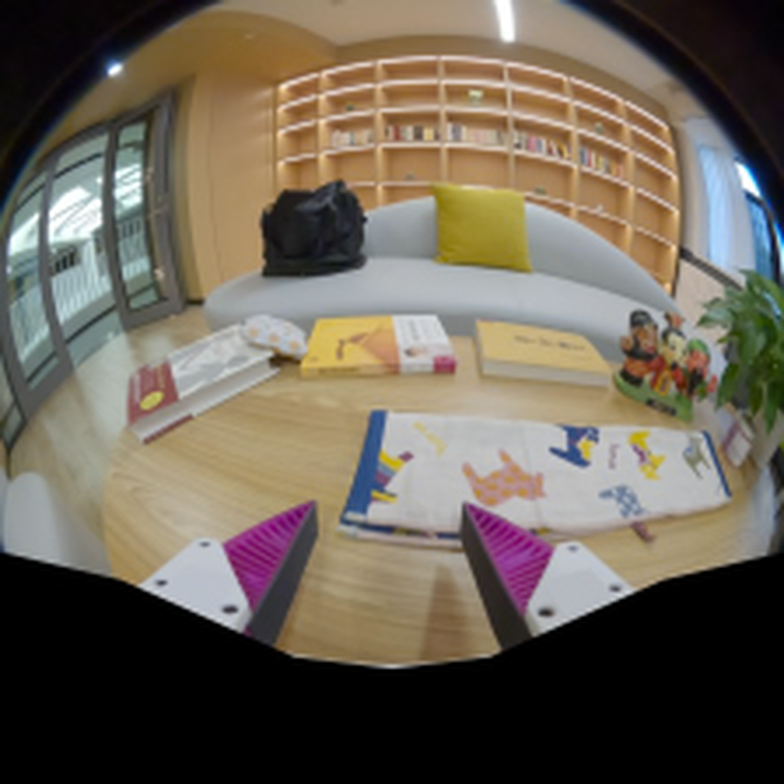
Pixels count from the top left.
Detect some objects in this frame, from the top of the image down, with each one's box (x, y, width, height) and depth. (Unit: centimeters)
black bag: [259, 178, 109, 98], 88.2 cm
yellow pillow: [434, 186, 98, 87], 106.0 cm
light gray sofa: [203, 196, 476, 164], 107.1 cm
colorful figurine: [620, 312, 38, 76], 31.6 cm
yellow book: [301, 315, 154, 63], 42.1 cm
white patterned pouch: [242, 315, 66, 45], 37.7 cm
yellow book: [476, 318, 136, 67], 40.4 cm
thick white book: [126, 326, 150, 118], 34.4 cm
white patterned cloth: [368, 413, 364, 123], 24.2 cm

